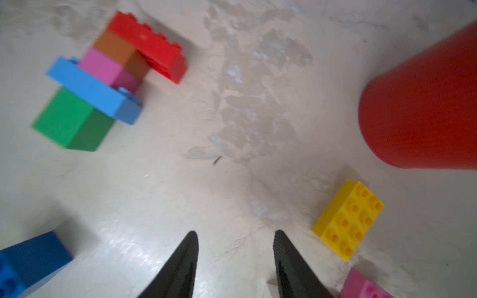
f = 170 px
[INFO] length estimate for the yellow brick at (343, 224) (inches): 2.5
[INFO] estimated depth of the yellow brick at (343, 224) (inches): 6.1
